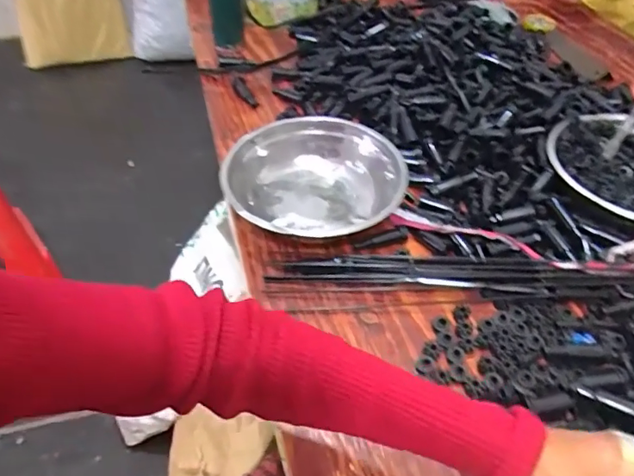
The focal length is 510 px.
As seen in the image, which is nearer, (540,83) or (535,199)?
(535,199)

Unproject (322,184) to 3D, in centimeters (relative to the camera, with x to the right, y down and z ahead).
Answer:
(0.8, -7.4, 71.9)

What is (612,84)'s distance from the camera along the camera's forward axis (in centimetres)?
96.0

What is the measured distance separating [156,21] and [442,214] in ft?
7.585

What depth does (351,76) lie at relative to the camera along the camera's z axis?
0.862 meters

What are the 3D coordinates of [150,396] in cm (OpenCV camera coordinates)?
(-11.2, 10.6, 35.0)

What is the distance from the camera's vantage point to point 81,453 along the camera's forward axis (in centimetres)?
125.8

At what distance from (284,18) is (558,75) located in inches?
21.87

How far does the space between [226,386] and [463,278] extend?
318mm

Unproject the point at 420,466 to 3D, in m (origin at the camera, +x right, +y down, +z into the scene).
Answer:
(0.093, 0.204, 0.455)

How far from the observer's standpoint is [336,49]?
958mm

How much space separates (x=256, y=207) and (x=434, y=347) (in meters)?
0.291

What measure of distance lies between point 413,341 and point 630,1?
1.974 meters

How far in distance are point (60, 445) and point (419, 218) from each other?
109.6 cm

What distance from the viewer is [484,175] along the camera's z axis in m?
0.681

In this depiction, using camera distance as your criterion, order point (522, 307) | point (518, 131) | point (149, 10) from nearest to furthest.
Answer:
point (522, 307) < point (518, 131) < point (149, 10)

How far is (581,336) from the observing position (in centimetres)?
53.2

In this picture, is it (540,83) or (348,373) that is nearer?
(348,373)

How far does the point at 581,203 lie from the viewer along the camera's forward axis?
66.1cm

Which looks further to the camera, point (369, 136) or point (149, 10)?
point (149, 10)

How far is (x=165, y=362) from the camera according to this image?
34.1 cm

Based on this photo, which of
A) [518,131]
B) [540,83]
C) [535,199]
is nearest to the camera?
[535,199]

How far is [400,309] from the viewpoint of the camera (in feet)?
1.870
